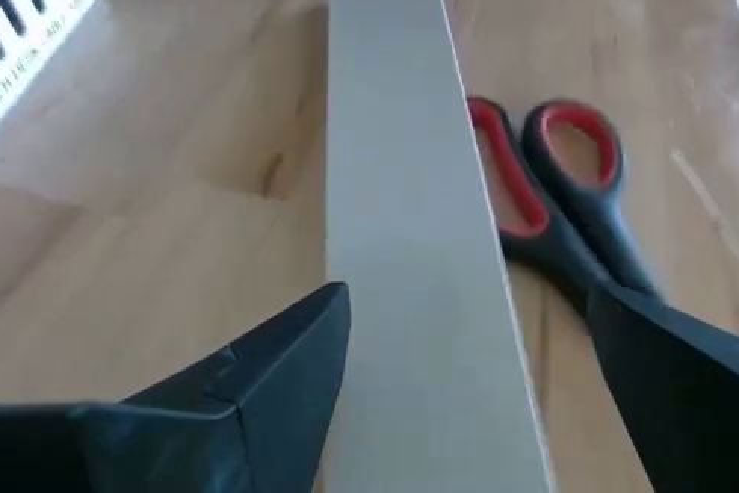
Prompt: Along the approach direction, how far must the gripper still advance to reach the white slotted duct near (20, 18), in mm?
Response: 98 millimetres.

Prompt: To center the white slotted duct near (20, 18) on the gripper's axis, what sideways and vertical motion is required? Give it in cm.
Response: Left by 16.1 centimetres; up by 6.3 centimetres.

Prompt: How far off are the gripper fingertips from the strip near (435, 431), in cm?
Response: 3.5 centimetres.

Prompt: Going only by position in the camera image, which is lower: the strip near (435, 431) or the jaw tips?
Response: The strip near (435, 431).

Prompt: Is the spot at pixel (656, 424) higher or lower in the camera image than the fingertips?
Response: Lower.

